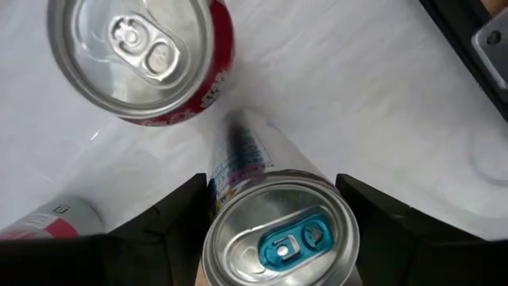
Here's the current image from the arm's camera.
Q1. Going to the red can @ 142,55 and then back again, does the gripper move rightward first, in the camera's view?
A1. no

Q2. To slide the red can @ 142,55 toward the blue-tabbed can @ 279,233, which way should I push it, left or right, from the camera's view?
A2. right

